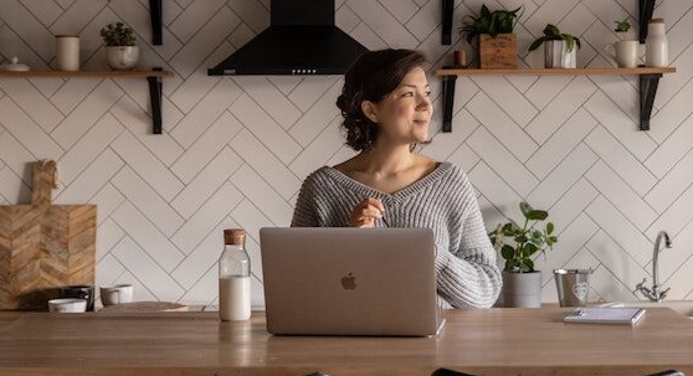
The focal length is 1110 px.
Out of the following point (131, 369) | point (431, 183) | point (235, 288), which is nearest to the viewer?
point (131, 369)

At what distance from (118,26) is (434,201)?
1.74 meters

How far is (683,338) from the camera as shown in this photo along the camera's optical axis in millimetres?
2093

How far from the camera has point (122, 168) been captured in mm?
4197

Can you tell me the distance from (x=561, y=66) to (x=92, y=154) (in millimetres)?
1794

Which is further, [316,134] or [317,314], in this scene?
[316,134]

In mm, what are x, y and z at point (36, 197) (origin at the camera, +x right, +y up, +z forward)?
(-1164, -37, 4158)

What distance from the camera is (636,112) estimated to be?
422 cm

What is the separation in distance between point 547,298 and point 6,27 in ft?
7.52

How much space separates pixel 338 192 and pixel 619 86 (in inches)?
68.2

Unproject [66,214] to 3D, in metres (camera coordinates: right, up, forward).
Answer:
(-1.06, -0.10, 4.18)

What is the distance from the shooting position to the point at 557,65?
4092 millimetres

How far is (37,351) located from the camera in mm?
2032

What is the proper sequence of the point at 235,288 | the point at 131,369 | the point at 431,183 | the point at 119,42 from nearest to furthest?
the point at 131,369 < the point at 235,288 < the point at 431,183 < the point at 119,42

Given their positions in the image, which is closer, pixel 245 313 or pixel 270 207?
pixel 245 313

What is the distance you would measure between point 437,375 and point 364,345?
30 centimetres

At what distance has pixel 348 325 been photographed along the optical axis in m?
2.15

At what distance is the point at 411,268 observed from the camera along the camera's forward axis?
2096 millimetres

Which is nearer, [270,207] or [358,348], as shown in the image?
[358,348]

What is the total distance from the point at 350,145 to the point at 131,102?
1439 mm

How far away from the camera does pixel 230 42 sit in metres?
4.19

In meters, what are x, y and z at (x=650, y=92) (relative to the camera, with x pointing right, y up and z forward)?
(1.14, 0.36, 4.15)

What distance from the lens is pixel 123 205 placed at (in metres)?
4.20
